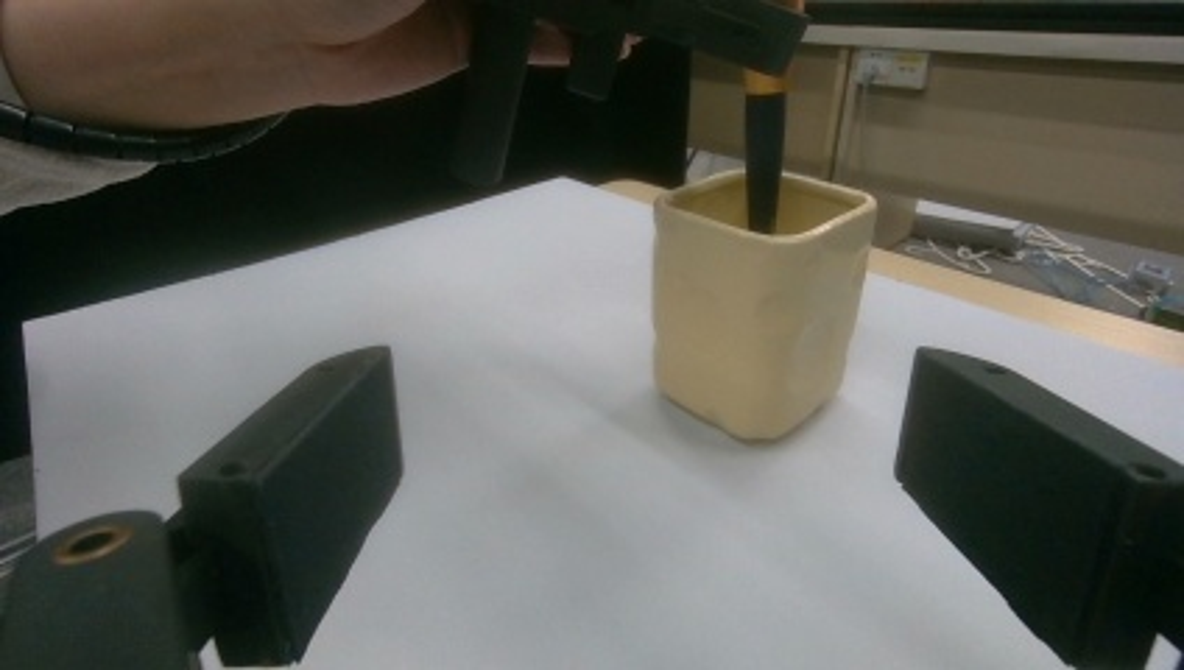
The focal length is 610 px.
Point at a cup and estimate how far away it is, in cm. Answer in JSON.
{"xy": [755, 319], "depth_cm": 25.8}
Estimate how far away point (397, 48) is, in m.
0.232
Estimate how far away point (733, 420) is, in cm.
29.3
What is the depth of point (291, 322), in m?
0.423
